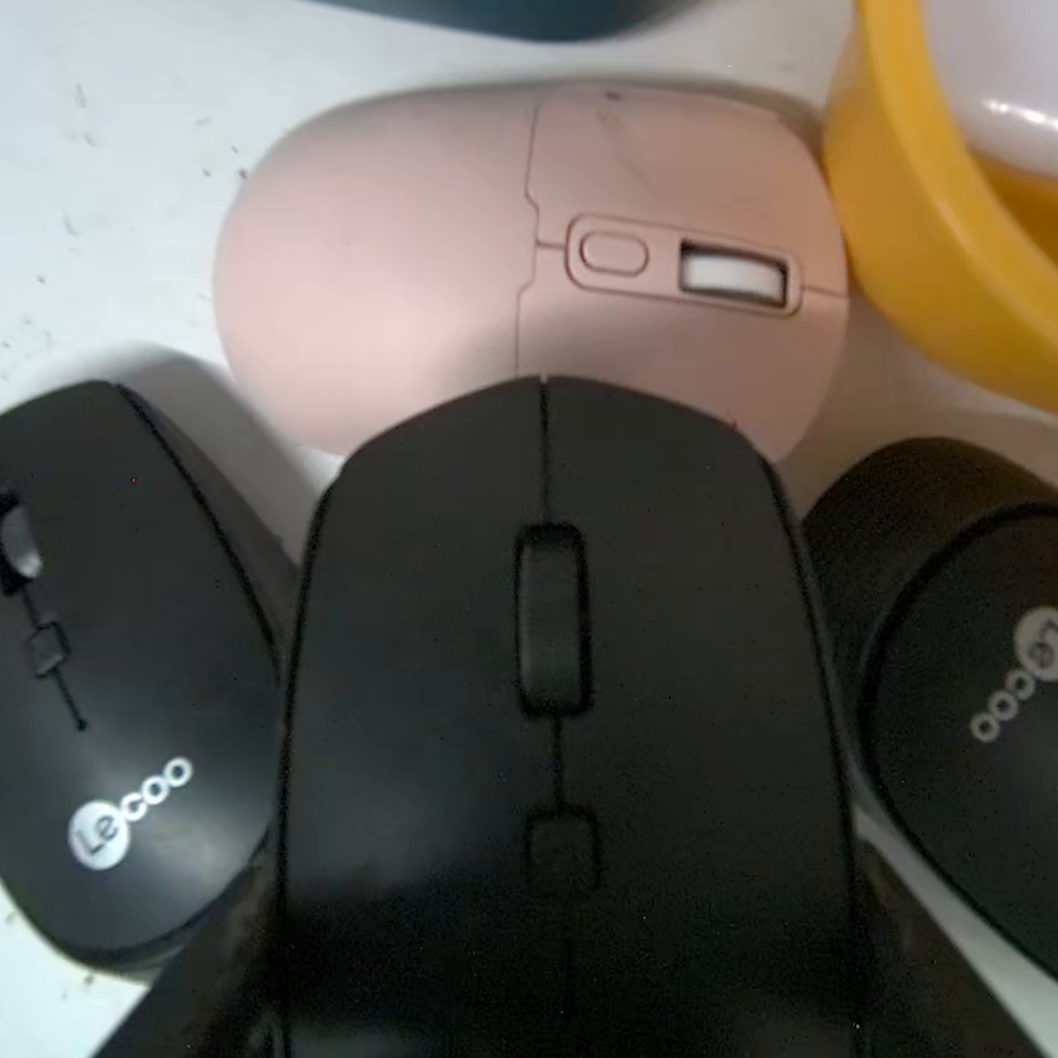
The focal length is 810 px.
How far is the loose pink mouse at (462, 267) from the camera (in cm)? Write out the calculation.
Real size ≈ 10.1 cm
Endpoints: (215, 264), (848, 272)
Size in pixels = sqrt((848 - 215)^2 + (272 - 264)^2) = 633 px
Depth = focal length * real size / size in pixels = 810 * 10.1 / 633 = 12.9 cm
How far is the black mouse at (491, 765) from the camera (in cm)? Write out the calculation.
Real size ≈ 5.3 cm
Endpoints: (285, 767), (838, 763)
Size in pixels = sqrt((838 - 285)^2 + (767 - 763)^2) = 553 px
Depth = focal length * real size / size in pixels = 810 * 5.3 / 553 = 7.8 cm
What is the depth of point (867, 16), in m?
0.09
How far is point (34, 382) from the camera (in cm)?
15.5
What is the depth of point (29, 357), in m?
0.16
